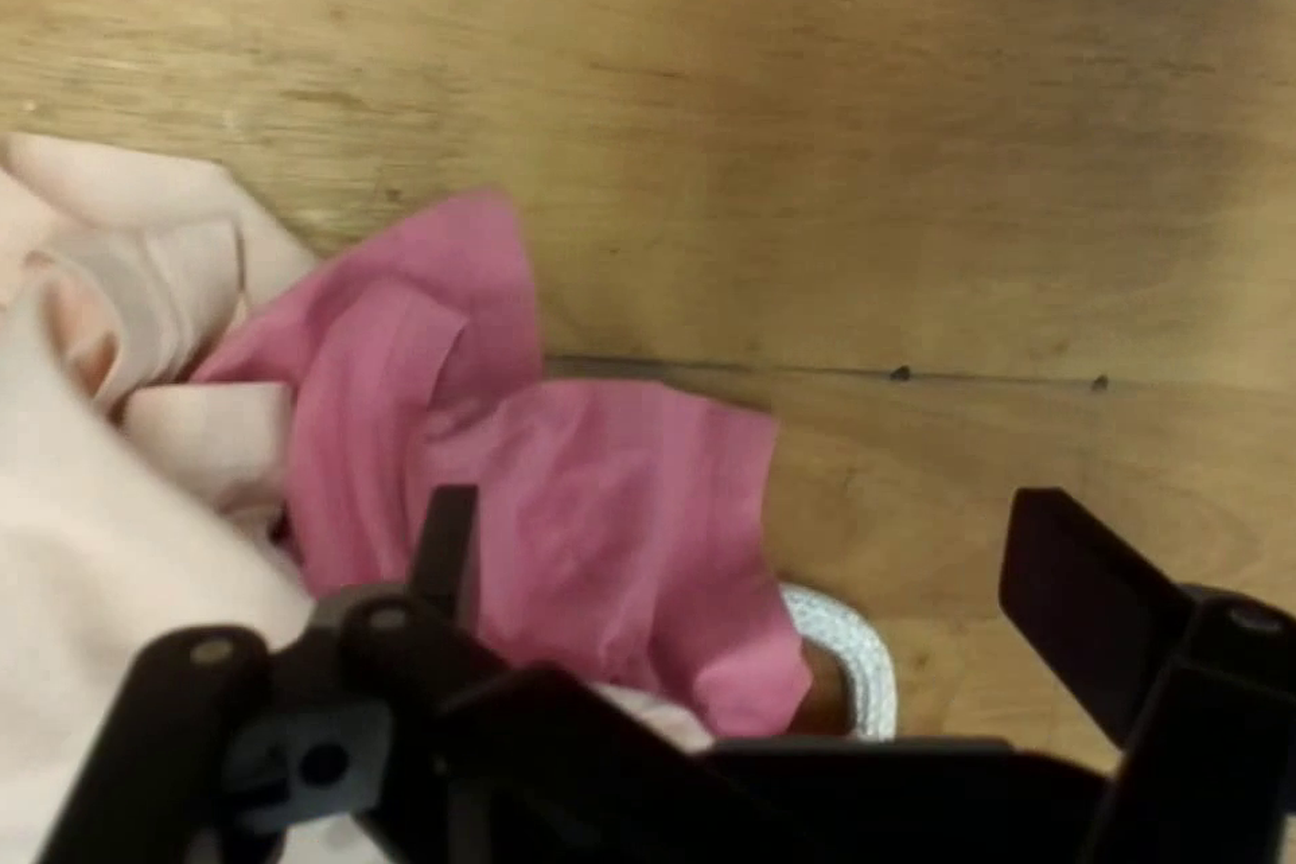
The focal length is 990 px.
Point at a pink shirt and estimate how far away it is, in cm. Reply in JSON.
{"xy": [568, 501], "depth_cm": 25.6}
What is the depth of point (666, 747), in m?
0.087
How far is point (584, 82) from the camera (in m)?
0.258
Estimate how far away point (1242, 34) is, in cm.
29.5
